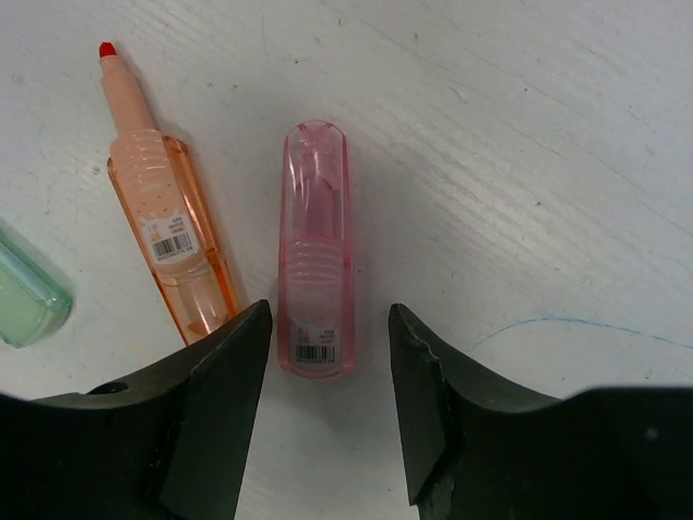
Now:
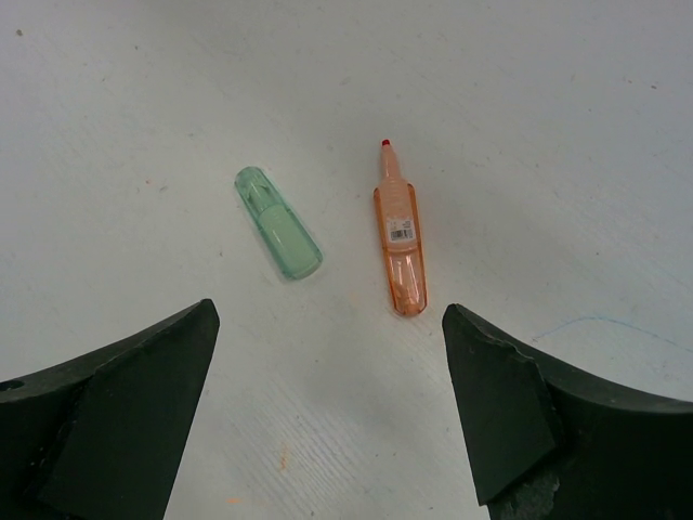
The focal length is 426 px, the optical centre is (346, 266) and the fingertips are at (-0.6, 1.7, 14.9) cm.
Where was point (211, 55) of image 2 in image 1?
out of view
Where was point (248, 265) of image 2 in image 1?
out of view
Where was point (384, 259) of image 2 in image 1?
[160, 290]
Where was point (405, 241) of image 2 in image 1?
[180, 258]
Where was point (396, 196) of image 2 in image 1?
[146, 172]
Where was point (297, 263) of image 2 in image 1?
[17, 328]
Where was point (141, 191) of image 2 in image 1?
out of view
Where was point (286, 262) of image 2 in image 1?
[4, 329]
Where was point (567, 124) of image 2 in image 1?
out of view
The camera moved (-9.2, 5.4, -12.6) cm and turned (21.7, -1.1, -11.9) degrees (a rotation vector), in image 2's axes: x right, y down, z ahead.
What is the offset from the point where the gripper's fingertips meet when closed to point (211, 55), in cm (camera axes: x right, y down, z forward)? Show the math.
Same point in image 1: out of view, so can't triangulate
Estimated depth ≈ 32.2 cm
Right of the camera ≈ -10.4 cm
Down from the camera ≈ -16.1 cm
From the fingertips = (right, down, depth) − fingertips = (-10.4, -16.1, 32.2) − (-0.6, 1.7, 14.9) = (-9.8, -17.8, 17.3) cm
If I closed now, would that point be between the fingertips? no
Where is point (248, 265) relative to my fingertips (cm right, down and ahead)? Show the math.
Same point in image 1: out of view, so can't triangulate
Estimated depth ≈ 28.1 cm
Right of the camera = (x − centre x) × depth ÷ focal length = (248 − 346) × 28.1 ÷ 426 = -6.5 cm
Down from the camera = (y − centre y) × depth ÷ focal length = (265 − 266) × 28.1 ÷ 426 = -0.1 cm
From the fingertips = (right, down, depth) − fingertips = (-6.5, -0.1, 28.1) − (-0.6, 1.7, 14.9) = (-5.9, -1.8, 13.2) cm
If I closed now, would that point be between the fingertips? no
